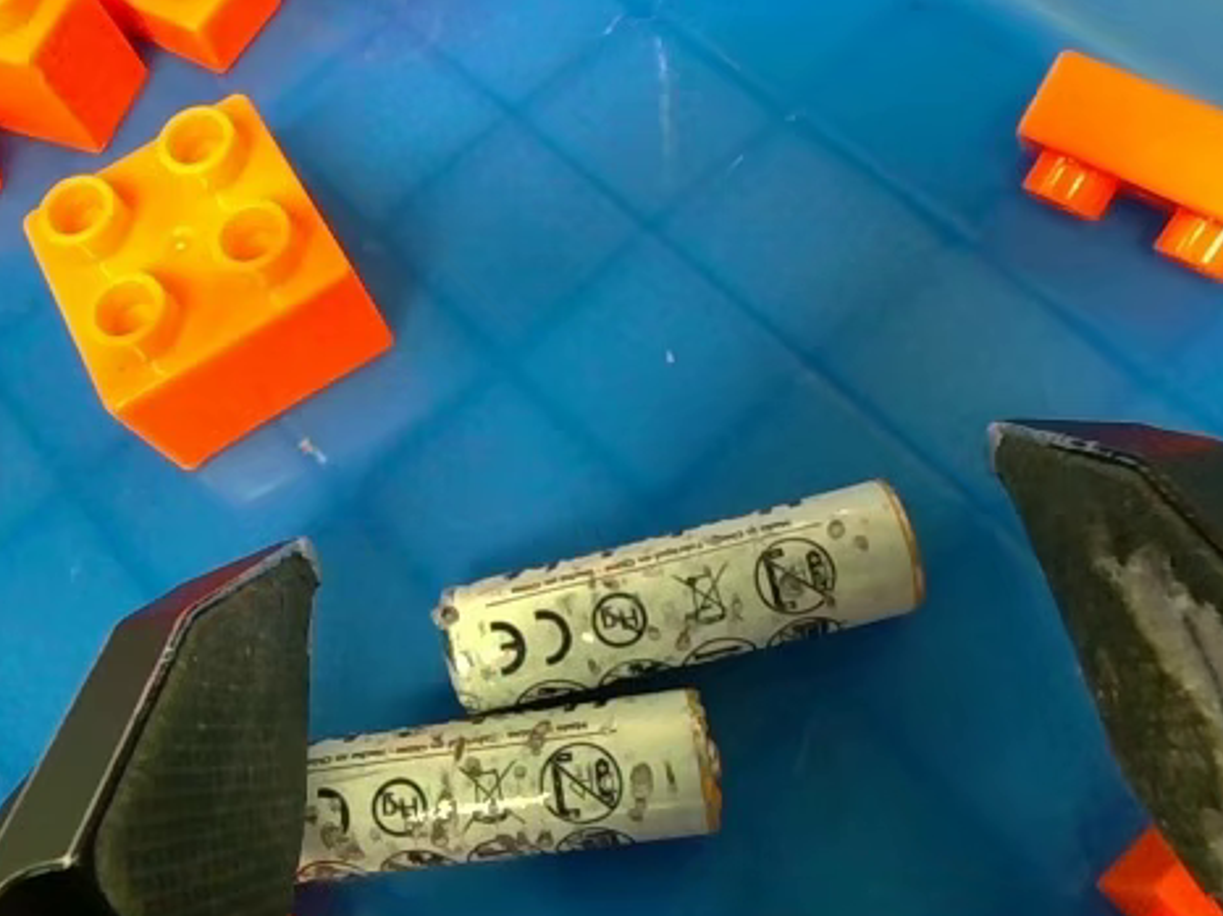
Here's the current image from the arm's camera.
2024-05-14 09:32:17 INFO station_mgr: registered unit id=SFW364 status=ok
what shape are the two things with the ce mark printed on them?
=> long, thin cylinders
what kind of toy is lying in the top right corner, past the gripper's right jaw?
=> brick
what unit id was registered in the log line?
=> the registered unit id is SFW364.
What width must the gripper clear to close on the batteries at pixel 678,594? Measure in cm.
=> About 1.4 centimeters
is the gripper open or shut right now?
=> the gripper is open, with its two jaws spread apart.
